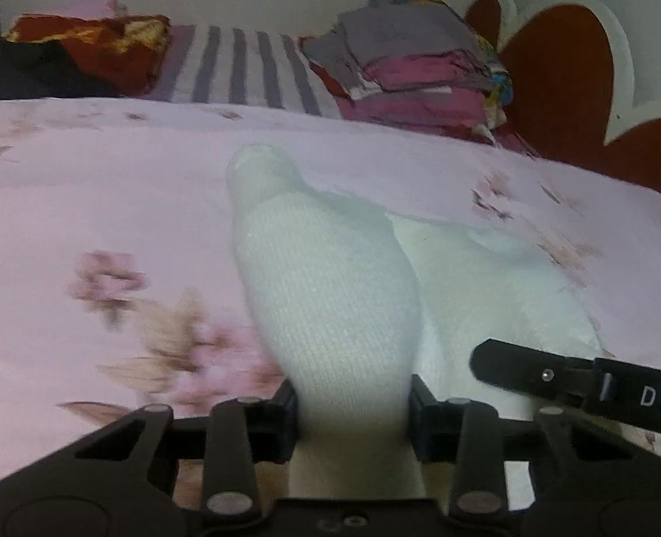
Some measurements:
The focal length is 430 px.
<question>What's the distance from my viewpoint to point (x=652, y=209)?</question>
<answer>0.644m</answer>
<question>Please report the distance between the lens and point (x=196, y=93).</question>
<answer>1.044m</answer>
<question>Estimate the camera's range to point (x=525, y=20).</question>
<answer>1.278m</answer>
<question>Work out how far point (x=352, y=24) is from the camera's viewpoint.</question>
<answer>1.399m</answer>
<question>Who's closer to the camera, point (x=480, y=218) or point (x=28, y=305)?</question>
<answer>point (x=28, y=305)</answer>
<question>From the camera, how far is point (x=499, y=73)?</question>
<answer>1.256m</answer>
